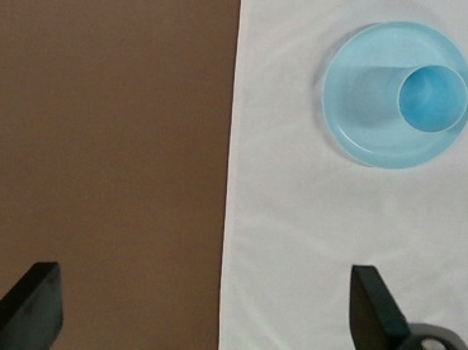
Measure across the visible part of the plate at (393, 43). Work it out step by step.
True size ≈ 18.3 cm
Opposite edges: (397, 22), (397, 168)
Apparent size = 168 − 22 = 146 px
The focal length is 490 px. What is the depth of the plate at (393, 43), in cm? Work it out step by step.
Depth = focal length × true size ÷ apparent size = 490 × 18.3 ÷ 146 = 61.4 cm
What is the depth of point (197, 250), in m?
0.665
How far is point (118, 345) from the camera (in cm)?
69.4
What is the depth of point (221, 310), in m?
0.677
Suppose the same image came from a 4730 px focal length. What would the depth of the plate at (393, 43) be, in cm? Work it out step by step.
Depth = focal length × true size ÷ apparent size = 4730 × 18.3 ÷ 146 = 592.9 cm
